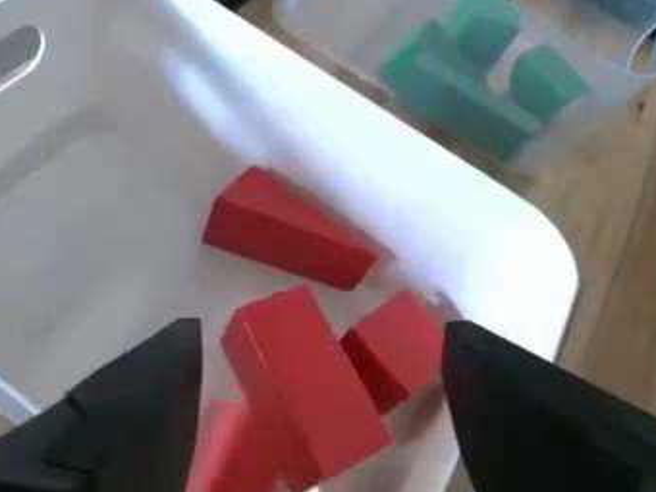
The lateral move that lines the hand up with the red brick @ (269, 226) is 0.013 metres left.
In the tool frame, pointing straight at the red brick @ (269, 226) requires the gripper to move down.
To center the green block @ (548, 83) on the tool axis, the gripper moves 0.118 metres right and 0.026 metres up.
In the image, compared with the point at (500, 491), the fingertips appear higher.
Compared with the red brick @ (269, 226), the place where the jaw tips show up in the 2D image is lower.
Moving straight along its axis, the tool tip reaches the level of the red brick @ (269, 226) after 0.132 metres.
